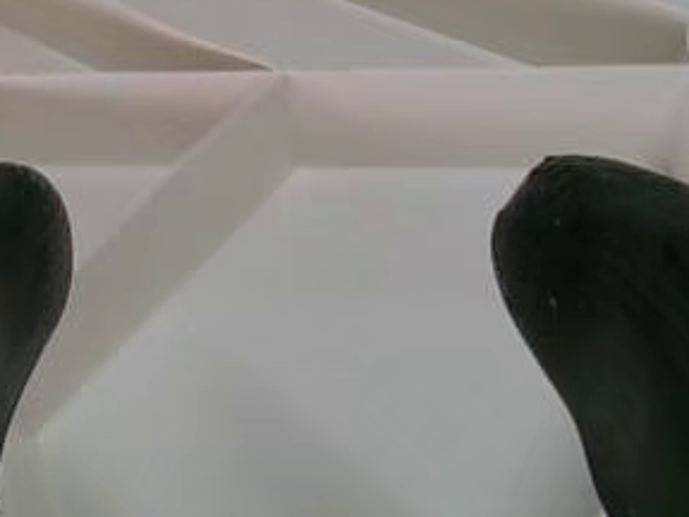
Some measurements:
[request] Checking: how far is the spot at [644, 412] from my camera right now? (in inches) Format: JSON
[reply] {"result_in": 3.2}
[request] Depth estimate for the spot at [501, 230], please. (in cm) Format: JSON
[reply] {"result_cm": 10.7}
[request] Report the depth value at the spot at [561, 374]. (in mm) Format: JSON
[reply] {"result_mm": 98}
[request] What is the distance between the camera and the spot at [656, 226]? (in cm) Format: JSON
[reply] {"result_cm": 7.9}
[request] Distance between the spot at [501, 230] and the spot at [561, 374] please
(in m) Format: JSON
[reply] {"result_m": 0.017}
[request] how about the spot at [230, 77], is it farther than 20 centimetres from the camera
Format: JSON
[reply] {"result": true}
